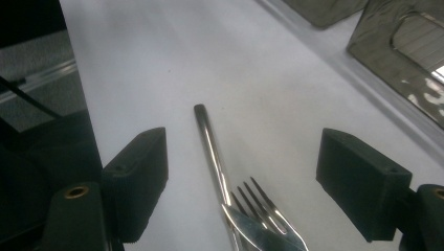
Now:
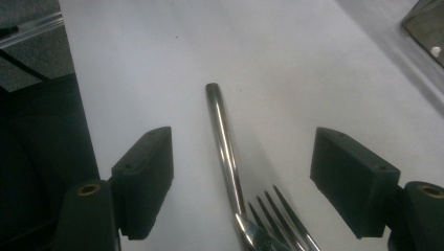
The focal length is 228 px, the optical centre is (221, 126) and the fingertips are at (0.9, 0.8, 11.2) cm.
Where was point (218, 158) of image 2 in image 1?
[206, 162]
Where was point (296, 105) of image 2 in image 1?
[269, 116]
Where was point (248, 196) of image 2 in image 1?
[232, 187]
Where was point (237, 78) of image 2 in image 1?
[219, 99]
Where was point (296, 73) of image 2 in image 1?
[267, 92]
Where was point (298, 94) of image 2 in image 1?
[270, 108]
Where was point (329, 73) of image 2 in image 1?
[293, 90]
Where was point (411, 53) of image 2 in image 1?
[356, 70]
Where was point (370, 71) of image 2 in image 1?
[326, 86]
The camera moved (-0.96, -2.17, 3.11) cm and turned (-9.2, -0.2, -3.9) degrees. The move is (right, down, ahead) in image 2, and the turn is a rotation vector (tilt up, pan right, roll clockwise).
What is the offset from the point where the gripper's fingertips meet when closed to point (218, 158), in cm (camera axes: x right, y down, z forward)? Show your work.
Same point in image 1: (206, 162)
Lens distortion: small
Without the rotation = (206, 162) rotated by (9.2, 0.2, 3.9) degrees = (206, 124)
Disparity in y = 124 - 158 = -34 px
Pixels from centre = 124 - 126 = -2 px
Depth = (focal length * move down - pixels from centre * move ahead) / disparity = (228 * (-2.17) - (-2) * 3.11) / (-34) = (-494.76 - (-6.22)) / (-34) = -488.54 / (-34) = 14.4 cm
Right of the camera = (x - centre x) * depth / focal length = (218 - 221) * 14.4 / 228 = -0.2 cm
Down from the camera = (y - centre y) * depth / focal length = (158 - 126) * 14.4 / 228 = 2.0 cm
From the fingertips = (right, down, depth) - fingertips = (-0.2, 2.0, 14.4) - (0.9, 0.8, 11.2) = (-1.1, 1.2, 3.2) cm
If I closed now, would that point be between the fingertips? no
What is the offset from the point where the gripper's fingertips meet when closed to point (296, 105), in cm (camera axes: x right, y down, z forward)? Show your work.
Same point in image 1: (269, 116)
Lens distortion: small
Without the rotation = (269, 116) rotated by (9.2, 0.2, 3.9) degrees = (273, 82)
Disparity in x = 273 - 296 = -23 px
Pixels from centre = 273 - 221 = 52 px
Depth = (focal length * move right - pixels from centre * move ahead) / disparity = (228 * (-0.96) - 52 * 3.11) / (-23) = (-218.88 - 161.72) / (-23) = -380.6 / (-23) = 16.5 cm
Right of the camera = (x - centre x) * depth / focal length = (296 - 221) * 16.5 / 228 = 5.4 cm
Down from the camera = (y - centre y) * depth / focal length = (105 - 126) * 16.5 / 228 = -1.5 cm
From the fingertips = (right, down, depth) - fingertips = (5.4, -1.5, 16.5) - (0.9, 0.8, 11.2) = (4.5, -2.3, 5.3) cm
If I closed now, would that point be between the fingertips? no
